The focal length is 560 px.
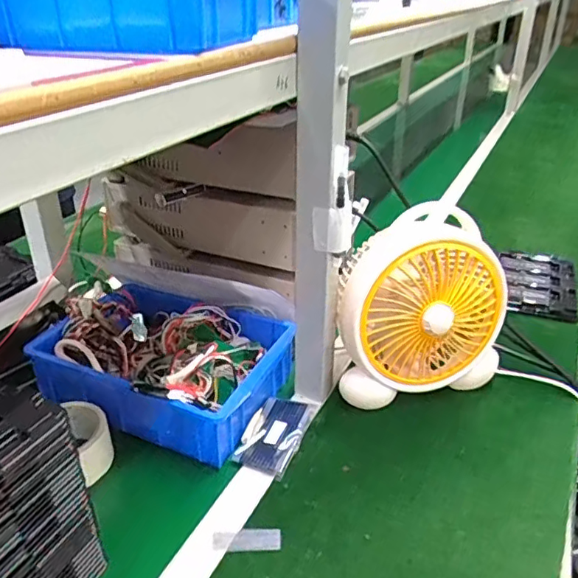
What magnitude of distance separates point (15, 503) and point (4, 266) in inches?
25.84

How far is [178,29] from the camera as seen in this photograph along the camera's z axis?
0.405m

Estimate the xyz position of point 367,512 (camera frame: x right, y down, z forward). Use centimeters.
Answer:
(8.1, 23.2, 57.8)

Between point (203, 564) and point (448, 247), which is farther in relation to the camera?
point (448, 247)

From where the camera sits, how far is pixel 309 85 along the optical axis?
557 mm

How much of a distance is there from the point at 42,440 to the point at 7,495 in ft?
0.125

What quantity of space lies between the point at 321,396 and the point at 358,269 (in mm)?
176

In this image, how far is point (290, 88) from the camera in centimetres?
56.4

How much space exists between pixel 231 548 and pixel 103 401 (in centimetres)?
25.1

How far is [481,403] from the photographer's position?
71.8 centimetres

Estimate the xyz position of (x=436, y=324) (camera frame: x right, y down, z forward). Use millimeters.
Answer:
(176, 42, 665)

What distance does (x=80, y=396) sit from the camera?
2.330 ft

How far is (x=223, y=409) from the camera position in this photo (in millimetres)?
614

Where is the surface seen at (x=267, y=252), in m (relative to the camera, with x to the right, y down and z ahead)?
(-0.032, -0.053, 0.811)

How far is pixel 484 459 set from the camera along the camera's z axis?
64.0 cm

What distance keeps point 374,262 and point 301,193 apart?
6.14 inches

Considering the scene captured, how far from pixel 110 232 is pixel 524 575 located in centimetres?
76.6

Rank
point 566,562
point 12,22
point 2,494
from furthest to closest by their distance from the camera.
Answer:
point 566,562 > point 12,22 > point 2,494

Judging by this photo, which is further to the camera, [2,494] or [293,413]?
[293,413]

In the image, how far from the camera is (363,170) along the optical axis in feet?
3.318

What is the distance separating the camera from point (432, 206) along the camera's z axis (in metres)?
0.645

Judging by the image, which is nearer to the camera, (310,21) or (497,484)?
(310,21)

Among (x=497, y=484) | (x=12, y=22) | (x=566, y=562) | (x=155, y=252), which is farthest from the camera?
(x=155, y=252)
